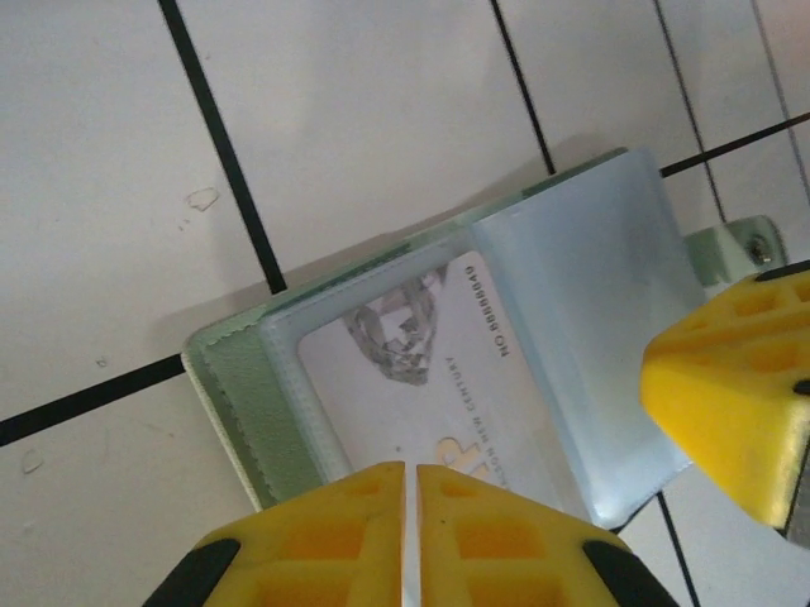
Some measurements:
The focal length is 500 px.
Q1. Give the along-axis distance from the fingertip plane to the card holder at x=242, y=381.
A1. 1.2 centimetres.

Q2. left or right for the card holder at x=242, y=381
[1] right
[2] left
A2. 2

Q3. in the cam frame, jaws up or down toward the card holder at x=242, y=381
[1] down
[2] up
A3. 2

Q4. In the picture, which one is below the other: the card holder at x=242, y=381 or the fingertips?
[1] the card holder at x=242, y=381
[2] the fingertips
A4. 2

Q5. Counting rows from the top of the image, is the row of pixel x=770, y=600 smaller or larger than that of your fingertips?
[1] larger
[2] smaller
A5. 1

